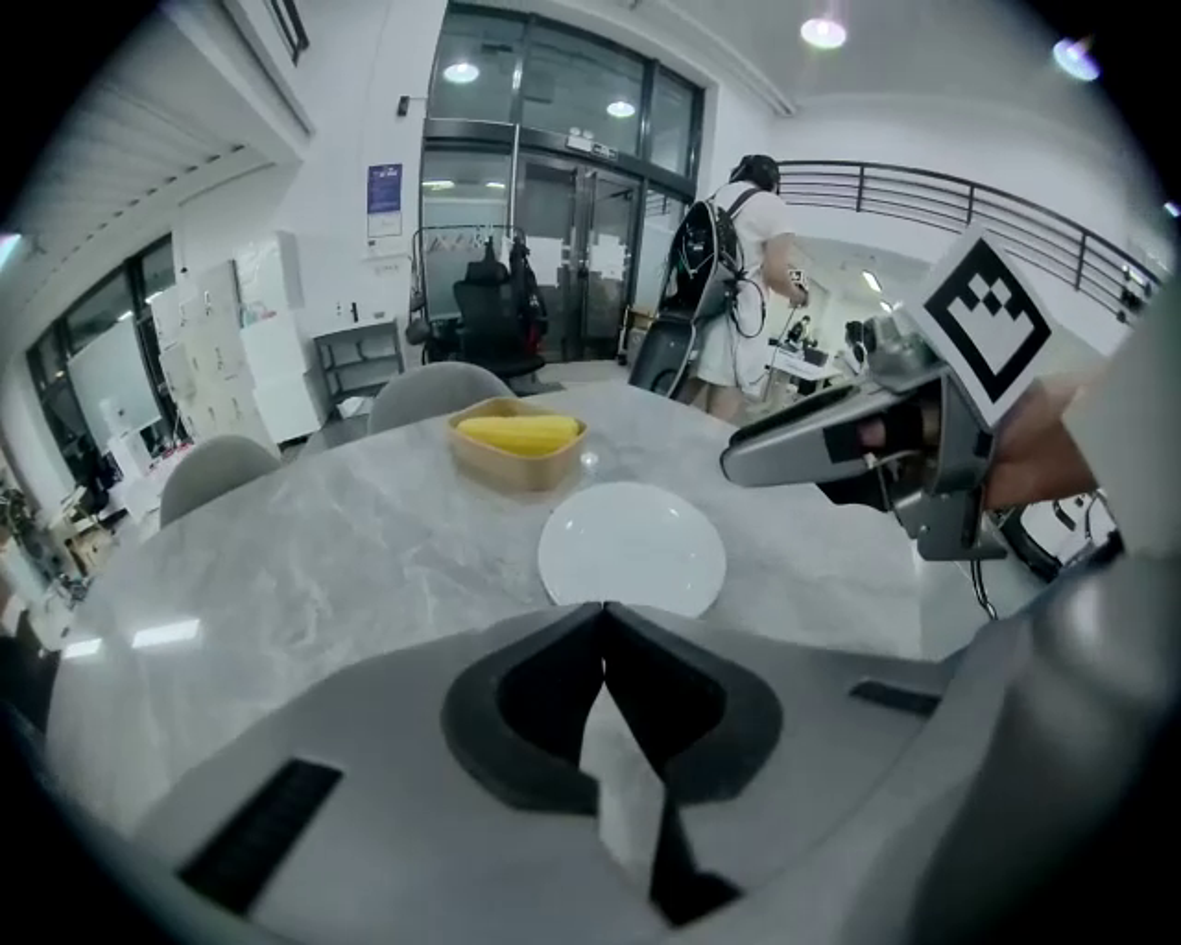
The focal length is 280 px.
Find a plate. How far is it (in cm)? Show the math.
Position in the image: (633, 547)
Endpoints: (540, 537), (726, 555)
Span in pixels = sqrt((726 - 540)**2 + (555 - 537)**2) = 187 px
Real span ~ 16.6 cm
Distance = focal length * real span / span in pixels = 280 * 16.6 / 187 = 24.9 cm
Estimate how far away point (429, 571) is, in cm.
20.7
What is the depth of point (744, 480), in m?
0.16
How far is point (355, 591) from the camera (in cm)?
17.7
